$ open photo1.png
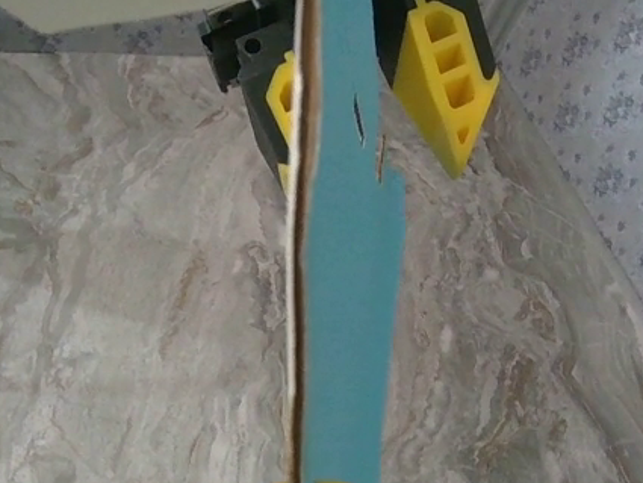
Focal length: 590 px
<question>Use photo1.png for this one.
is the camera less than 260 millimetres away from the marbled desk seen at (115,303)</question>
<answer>No</answer>
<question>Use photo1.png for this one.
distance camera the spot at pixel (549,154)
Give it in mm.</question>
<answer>That's 841 millimetres.</answer>
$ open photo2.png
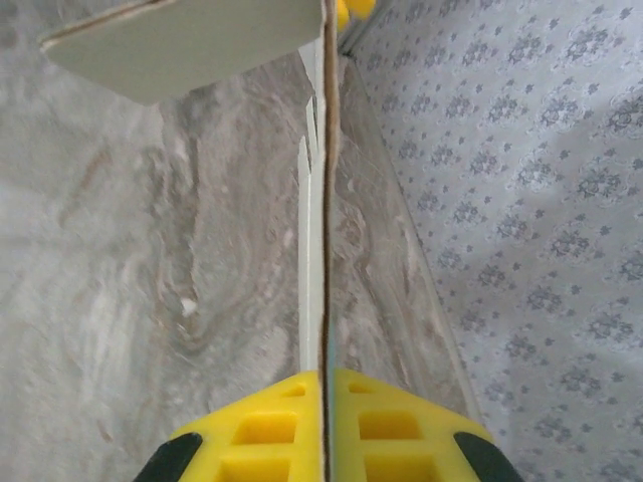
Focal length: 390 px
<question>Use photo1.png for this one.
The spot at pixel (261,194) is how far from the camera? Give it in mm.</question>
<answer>Maybe 659 millimetres.</answer>
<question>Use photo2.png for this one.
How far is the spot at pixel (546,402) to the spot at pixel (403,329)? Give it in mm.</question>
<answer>Around 225 millimetres, point to point.</answer>
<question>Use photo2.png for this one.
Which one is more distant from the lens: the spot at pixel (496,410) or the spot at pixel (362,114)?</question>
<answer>The spot at pixel (362,114) is further.</answer>
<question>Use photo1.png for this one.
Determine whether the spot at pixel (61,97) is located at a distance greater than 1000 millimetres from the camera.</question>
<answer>No</answer>
